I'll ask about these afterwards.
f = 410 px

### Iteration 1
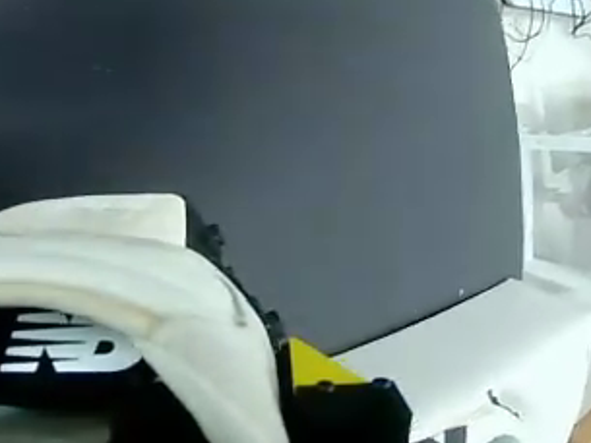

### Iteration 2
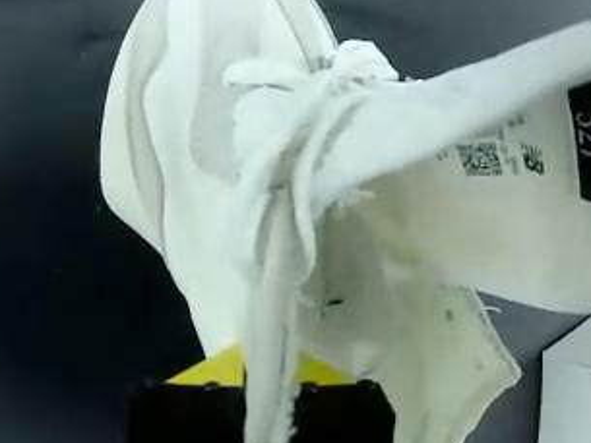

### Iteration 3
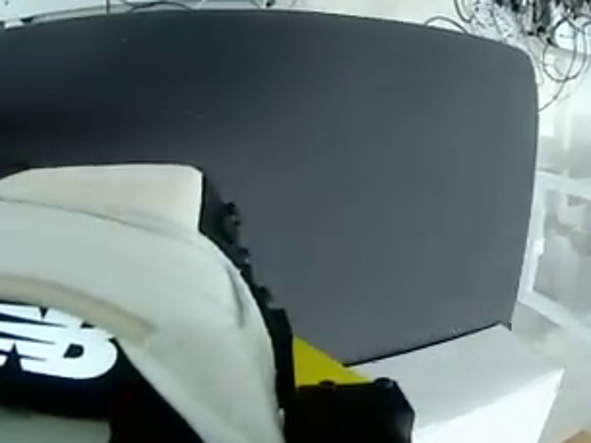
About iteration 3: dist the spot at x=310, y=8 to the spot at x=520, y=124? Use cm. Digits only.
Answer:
81.7
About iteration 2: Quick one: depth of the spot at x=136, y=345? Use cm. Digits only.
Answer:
19.3
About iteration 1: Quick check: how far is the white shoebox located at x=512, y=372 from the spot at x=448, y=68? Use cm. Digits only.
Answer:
30.9
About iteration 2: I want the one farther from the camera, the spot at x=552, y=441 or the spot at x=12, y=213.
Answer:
spot at x=552, y=441
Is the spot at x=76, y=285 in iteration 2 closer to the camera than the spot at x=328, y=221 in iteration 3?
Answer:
yes
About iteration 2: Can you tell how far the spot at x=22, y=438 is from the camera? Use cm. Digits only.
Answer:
17.2
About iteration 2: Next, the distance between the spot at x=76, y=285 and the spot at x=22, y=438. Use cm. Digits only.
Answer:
10.6
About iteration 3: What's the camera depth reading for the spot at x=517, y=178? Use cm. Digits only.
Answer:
48.7
